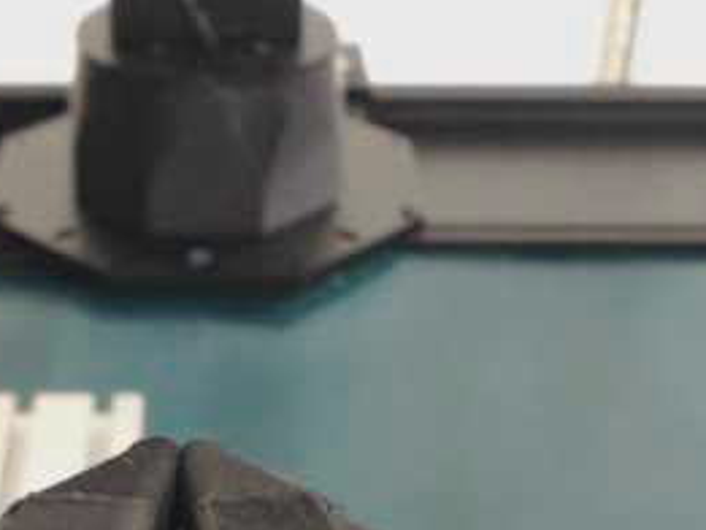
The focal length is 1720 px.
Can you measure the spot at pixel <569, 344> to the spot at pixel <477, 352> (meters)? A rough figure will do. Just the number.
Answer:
0.04
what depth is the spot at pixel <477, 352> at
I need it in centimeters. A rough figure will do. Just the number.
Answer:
73
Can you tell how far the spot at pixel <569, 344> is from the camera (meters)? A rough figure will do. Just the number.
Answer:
0.74
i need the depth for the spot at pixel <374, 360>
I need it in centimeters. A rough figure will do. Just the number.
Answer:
72
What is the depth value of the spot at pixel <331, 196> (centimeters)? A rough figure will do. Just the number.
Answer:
79
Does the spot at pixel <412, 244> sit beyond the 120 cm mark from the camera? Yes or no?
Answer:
no
